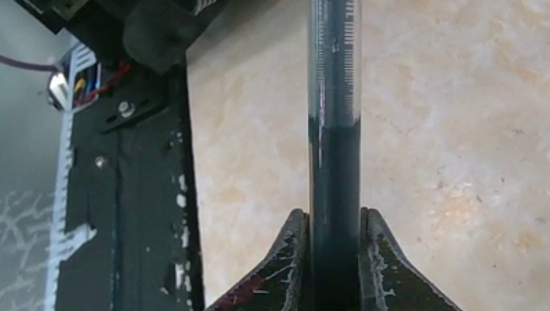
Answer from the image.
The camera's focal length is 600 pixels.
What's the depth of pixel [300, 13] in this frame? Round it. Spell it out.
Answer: Fifty centimetres.
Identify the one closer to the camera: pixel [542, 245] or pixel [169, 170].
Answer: Pixel [542, 245].
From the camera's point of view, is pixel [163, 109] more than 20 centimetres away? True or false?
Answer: True.
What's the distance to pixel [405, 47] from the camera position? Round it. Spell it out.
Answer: Forty-three centimetres.
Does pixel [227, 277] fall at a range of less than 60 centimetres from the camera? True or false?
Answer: True.
